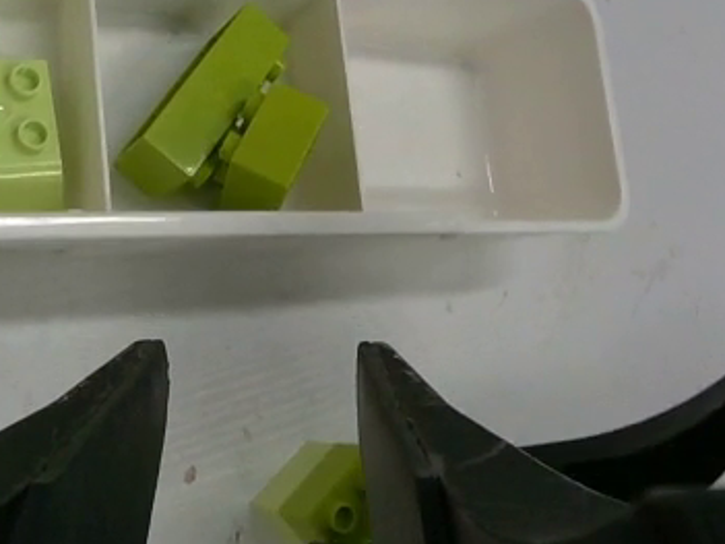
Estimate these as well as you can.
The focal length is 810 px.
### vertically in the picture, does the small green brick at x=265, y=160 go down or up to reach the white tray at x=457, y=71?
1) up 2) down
1)

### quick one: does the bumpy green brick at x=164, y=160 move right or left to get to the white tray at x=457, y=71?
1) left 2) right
2)

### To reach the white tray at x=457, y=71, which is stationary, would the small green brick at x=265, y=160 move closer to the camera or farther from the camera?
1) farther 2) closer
1)

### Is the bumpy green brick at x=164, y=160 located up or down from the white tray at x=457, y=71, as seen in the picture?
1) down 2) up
1)

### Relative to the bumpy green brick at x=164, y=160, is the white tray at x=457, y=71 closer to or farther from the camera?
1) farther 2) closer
1)

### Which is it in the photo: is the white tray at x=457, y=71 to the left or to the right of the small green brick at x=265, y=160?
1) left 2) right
2)

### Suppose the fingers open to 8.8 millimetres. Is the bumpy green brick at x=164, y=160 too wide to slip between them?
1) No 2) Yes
2)

